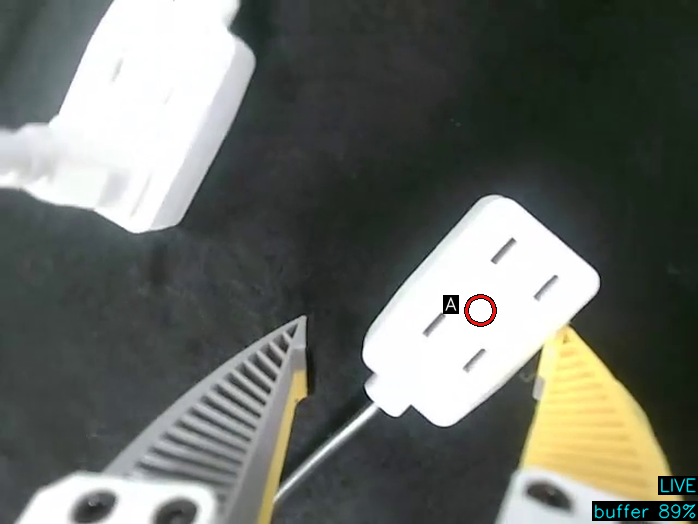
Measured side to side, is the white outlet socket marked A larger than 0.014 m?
Yes.
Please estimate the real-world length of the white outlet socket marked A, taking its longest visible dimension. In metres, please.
About 0.056 m.
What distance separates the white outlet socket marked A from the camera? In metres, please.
About 0.111 m.
